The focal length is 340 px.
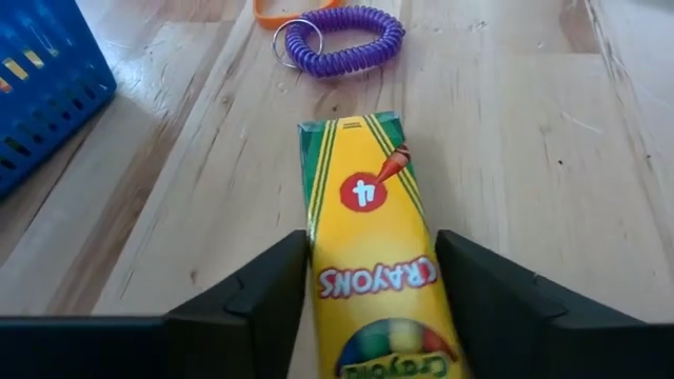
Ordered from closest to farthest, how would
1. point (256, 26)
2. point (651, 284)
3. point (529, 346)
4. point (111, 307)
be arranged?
point (529, 346)
point (651, 284)
point (111, 307)
point (256, 26)

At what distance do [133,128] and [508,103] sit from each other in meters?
0.179

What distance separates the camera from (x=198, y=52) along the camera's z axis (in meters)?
0.191

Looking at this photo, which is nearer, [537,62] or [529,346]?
[529,346]

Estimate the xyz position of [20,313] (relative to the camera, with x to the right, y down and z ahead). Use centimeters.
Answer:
(-12.6, 4.8, 13.4)

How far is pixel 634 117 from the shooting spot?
13.6cm

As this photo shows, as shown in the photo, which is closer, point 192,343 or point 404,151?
point 192,343

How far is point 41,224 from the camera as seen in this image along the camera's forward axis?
0.152 metres

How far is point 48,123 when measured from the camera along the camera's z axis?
161 millimetres

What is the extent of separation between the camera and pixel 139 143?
0.165m

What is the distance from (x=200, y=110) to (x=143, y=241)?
6.9 cm

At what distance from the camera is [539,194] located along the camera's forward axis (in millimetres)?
127

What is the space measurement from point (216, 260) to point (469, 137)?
0.114m

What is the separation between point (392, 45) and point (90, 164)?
0.157 m

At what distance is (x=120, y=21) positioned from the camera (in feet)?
0.707

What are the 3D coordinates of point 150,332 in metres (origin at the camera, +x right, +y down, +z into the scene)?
(-0.020, 0.014, 0.035)

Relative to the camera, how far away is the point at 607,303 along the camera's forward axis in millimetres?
108

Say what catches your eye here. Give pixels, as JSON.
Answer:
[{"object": "metal key ring", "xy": [342, 43]}]
